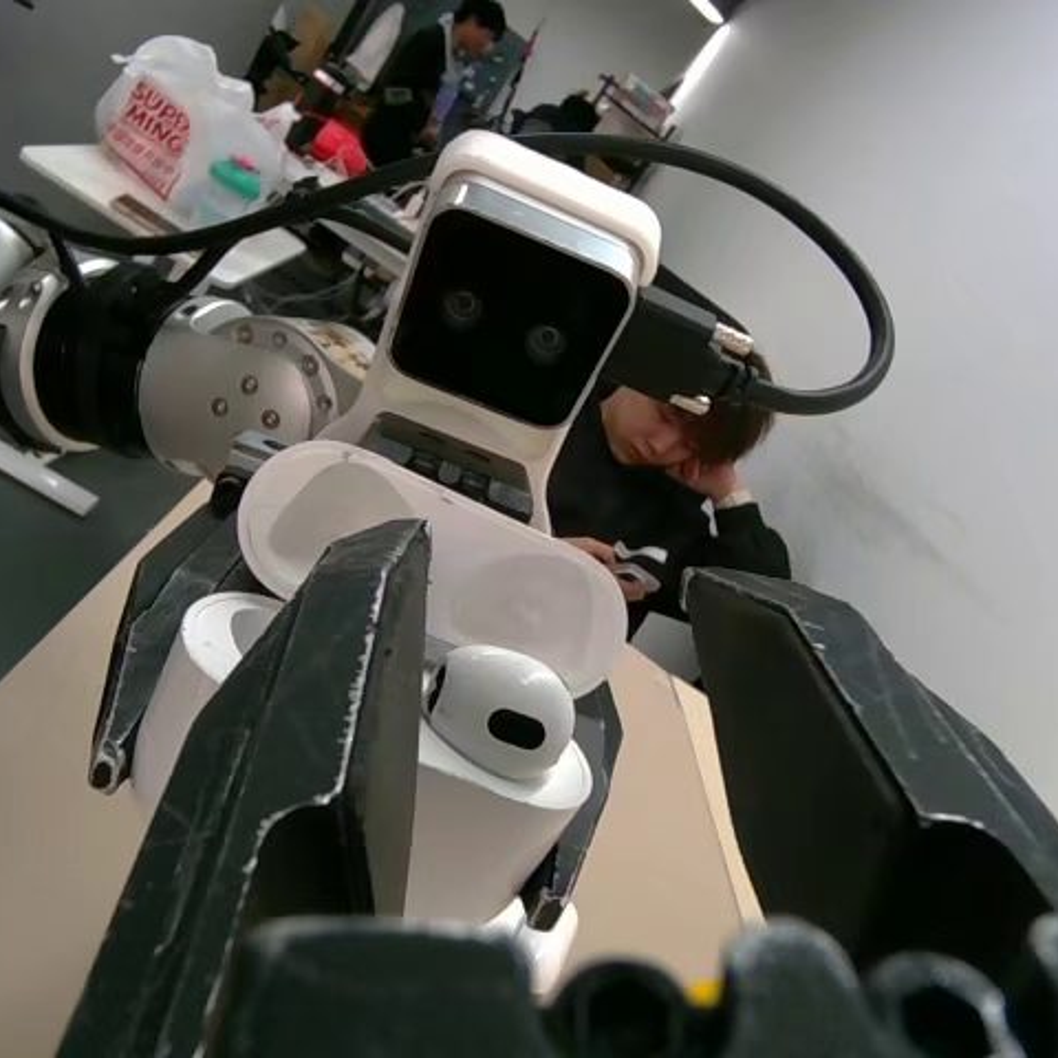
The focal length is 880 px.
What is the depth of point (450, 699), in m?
0.10
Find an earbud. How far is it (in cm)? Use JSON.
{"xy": [499, 706], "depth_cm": 10.3}
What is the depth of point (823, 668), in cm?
7.0
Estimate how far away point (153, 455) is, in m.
0.29
